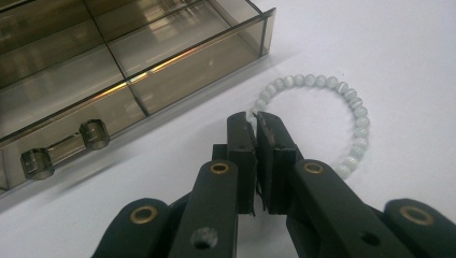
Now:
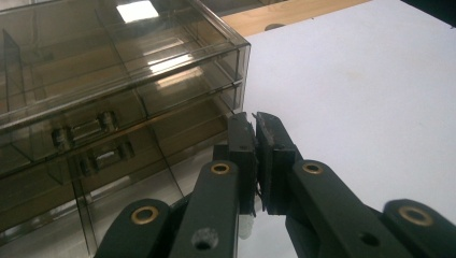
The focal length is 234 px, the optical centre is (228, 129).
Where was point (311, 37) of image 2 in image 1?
out of view
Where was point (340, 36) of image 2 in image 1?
out of view
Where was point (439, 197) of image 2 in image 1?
out of view
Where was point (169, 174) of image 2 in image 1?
[111, 52]
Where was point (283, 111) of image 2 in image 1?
out of view
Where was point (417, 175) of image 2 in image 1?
out of view
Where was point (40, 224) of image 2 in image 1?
out of view
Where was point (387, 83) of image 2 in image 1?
out of view
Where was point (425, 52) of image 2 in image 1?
out of view
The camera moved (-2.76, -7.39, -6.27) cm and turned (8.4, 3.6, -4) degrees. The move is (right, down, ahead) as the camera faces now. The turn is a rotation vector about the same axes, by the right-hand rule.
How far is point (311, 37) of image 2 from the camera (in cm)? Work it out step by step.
Match in image 1: out of view, so can't triangulate
Estimated depth: about 36.2 cm
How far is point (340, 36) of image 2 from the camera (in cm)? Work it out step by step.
Match in image 1: out of view, so can't triangulate
Estimated depth: about 36.6 cm
